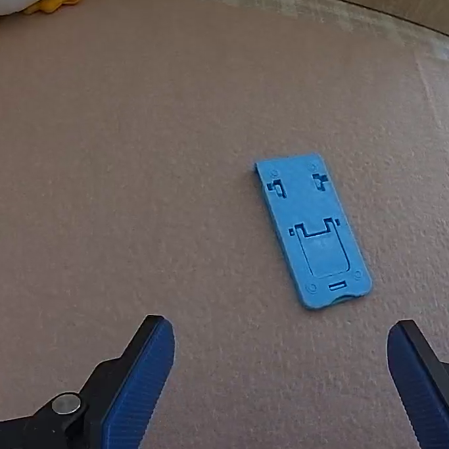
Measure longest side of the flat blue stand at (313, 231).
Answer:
7.7 centimeters
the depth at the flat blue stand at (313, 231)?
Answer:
19.2 centimeters
